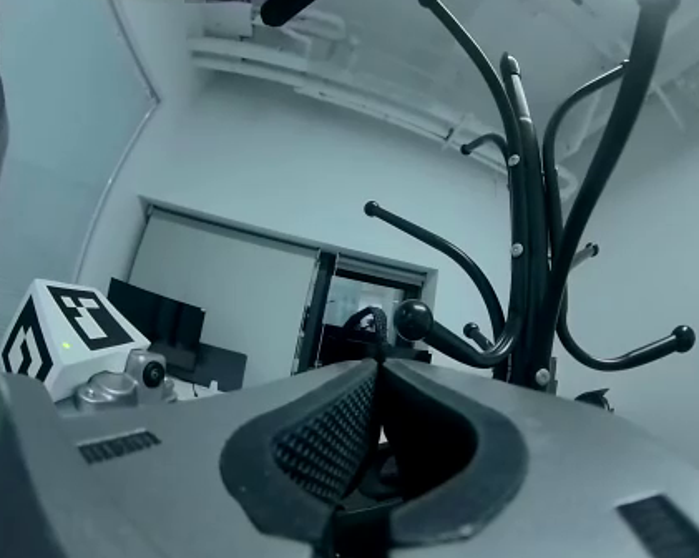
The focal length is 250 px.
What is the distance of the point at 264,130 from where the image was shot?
1.679 m

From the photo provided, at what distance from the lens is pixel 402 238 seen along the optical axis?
1.800 m

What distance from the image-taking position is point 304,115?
1.738 m

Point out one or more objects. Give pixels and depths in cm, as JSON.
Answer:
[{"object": "ball-tipped hook", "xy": [415, 321], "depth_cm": 13.1}]

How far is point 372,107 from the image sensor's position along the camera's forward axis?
1542 millimetres

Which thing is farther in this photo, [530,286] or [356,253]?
[356,253]

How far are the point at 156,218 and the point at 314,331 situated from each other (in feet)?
4.723

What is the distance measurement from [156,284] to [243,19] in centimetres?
199.9

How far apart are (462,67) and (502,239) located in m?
1.643

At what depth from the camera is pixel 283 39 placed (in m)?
1.359

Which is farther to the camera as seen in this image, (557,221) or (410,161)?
(410,161)

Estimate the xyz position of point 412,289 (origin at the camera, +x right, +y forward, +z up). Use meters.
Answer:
(0.518, 2.042, -0.097)

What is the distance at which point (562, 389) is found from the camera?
1794 millimetres

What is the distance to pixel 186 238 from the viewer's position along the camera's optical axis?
1644mm

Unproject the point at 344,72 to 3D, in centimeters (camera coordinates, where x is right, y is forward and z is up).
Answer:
(-7.1, 137.4, 141.0)

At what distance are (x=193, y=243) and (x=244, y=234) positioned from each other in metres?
0.378

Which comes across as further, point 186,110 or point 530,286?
point 186,110

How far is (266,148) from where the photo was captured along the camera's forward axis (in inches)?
65.86
